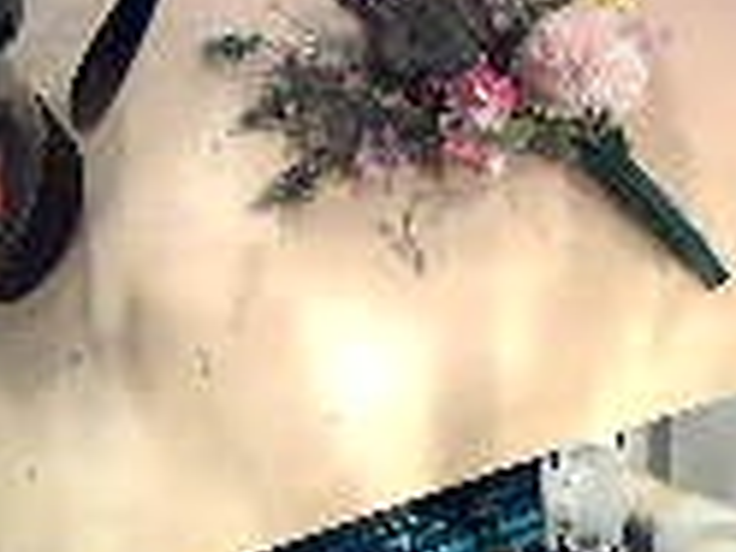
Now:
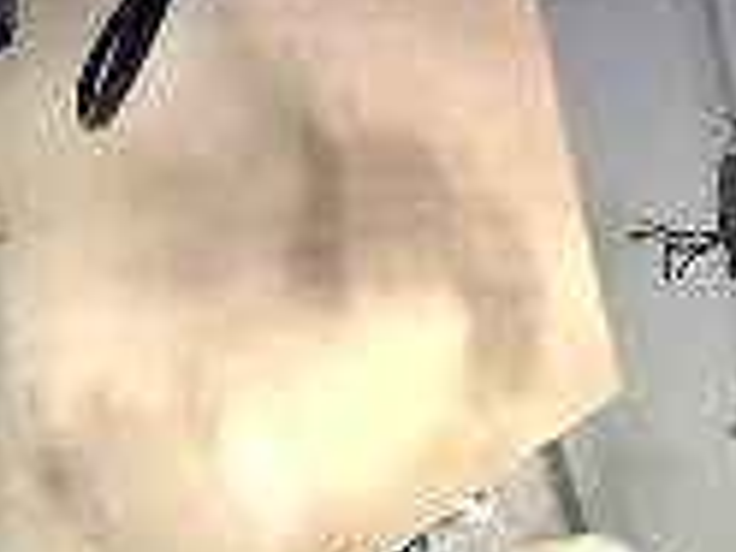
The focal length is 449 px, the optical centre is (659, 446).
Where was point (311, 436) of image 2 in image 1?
[496, 314]
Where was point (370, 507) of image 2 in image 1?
[525, 405]
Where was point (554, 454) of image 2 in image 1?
[662, 436]
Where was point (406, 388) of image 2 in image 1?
[594, 305]
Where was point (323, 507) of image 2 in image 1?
[482, 387]
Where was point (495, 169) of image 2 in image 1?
[719, 135]
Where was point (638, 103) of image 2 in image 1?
out of view
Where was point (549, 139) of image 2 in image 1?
out of view
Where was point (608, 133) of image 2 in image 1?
out of view
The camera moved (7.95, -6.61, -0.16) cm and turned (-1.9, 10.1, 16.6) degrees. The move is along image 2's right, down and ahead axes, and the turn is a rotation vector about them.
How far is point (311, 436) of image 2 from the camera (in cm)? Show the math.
Same point in image 1: (496, 314)
Lens distortion: too large to triangulate
Estimated depth ≈ 35.0 cm
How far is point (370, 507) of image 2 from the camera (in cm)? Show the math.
Same point in image 1: (525, 405)
Lens distortion: too large to triangulate
Estimated depth ≈ 40.8 cm
